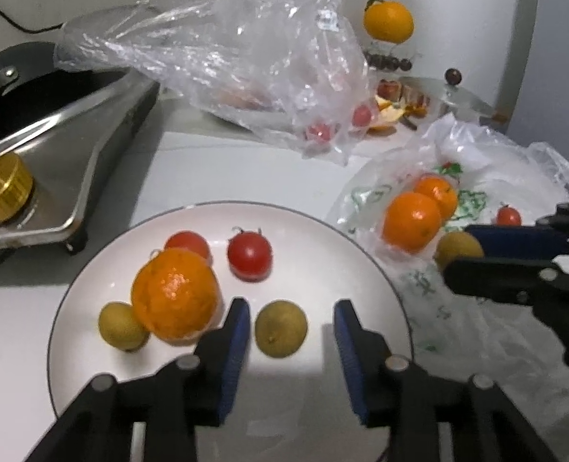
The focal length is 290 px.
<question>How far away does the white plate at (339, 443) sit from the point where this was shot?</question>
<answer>9.7 cm</answer>
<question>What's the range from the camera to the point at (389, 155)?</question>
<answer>21.0 cm</answer>
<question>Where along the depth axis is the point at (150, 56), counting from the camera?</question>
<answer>26.4 cm</answer>
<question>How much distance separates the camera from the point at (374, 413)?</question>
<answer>6.3 cm</answer>
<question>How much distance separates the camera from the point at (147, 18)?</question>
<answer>30.3 cm</answer>
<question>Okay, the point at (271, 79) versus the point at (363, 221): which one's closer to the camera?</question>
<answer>the point at (363, 221)</answer>
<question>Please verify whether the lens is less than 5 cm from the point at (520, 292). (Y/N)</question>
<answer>N</answer>
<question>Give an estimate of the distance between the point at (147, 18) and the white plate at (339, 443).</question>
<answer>49.4 cm</answer>
